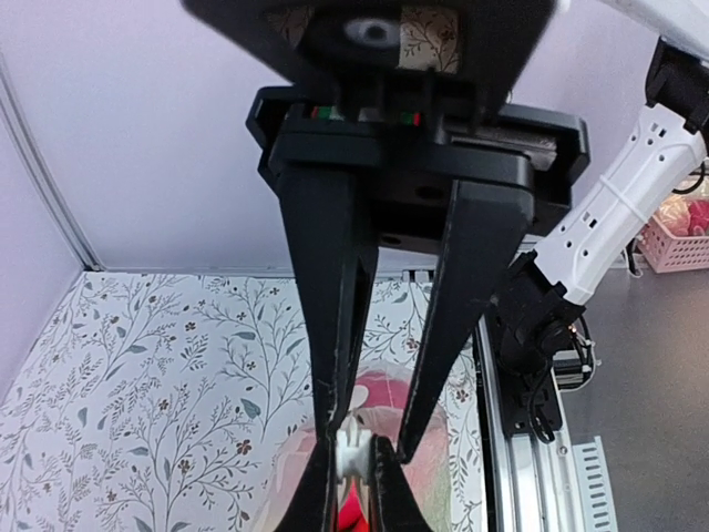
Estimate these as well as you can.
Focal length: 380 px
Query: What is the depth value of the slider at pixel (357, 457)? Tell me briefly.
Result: In this image, the depth of the slider at pixel (357, 457) is roughly 89 mm.
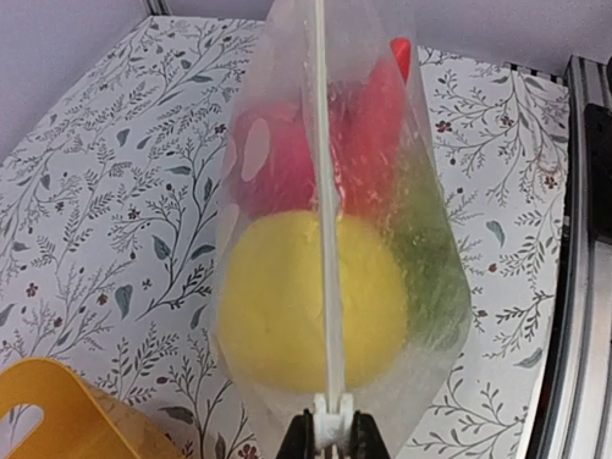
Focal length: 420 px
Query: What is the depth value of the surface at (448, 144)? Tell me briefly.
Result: In this image, the depth of the surface at (448, 144) is roughly 408 mm.
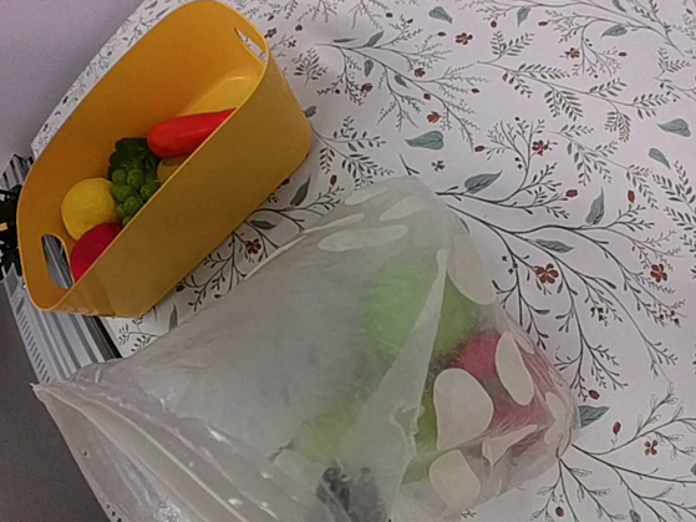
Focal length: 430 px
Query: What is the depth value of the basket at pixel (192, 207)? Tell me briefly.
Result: In this image, the depth of the basket at pixel (192, 207) is roughly 314 mm.
